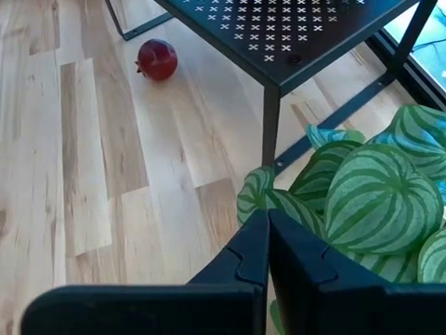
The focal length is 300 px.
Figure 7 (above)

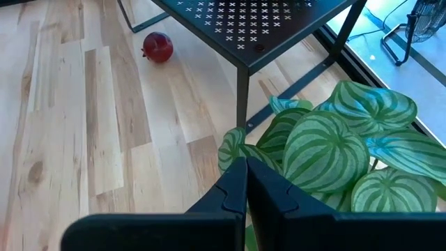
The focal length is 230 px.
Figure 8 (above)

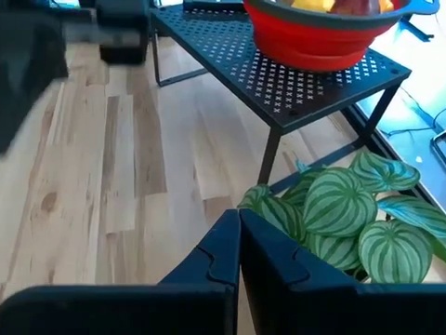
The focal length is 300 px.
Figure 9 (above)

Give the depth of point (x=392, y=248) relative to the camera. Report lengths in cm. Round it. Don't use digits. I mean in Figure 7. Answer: Fifteen centimetres.
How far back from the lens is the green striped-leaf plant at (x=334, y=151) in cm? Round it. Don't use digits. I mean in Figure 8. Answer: Fifteen centimetres.
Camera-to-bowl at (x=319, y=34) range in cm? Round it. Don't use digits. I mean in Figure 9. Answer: Thirty centimetres.
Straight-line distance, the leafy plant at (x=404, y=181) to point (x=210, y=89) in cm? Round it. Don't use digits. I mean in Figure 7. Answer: Twenty-eight centimetres.
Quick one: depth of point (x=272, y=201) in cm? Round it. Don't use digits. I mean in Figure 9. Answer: Thirty centimetres.
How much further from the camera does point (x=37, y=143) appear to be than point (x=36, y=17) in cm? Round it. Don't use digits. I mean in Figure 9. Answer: Twenty-nine centimetres.
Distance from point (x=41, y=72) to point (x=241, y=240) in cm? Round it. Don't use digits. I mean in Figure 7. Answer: Forty-six centimetres.
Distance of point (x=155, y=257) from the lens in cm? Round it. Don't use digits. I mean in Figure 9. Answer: Thirty-five centimetres.
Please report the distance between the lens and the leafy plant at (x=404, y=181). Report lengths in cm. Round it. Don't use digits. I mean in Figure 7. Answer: Fifteen centimetres.
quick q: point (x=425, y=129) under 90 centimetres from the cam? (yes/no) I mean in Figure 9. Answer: No.
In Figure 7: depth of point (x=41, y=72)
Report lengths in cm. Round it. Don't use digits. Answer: Forty-three centimetres.
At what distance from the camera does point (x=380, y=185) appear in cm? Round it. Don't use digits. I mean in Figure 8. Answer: Fifteen centimetres.
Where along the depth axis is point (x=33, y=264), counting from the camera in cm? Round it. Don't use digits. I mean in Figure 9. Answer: Thirty-three centimetres.
